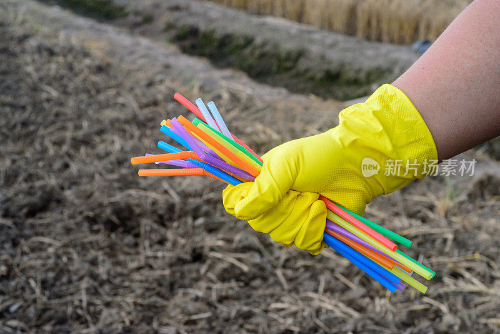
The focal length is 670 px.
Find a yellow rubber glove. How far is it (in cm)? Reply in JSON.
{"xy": [335, 169], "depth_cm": 52.3}
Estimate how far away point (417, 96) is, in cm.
50.8
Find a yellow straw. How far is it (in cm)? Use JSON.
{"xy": [380, 245], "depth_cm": 50.1}
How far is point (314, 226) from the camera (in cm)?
51.6
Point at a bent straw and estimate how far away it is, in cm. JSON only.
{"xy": [187, 156], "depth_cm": 52.4}
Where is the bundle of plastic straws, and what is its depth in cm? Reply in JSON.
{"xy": [247, 167], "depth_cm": 52.2}
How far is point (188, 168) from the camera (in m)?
0.545
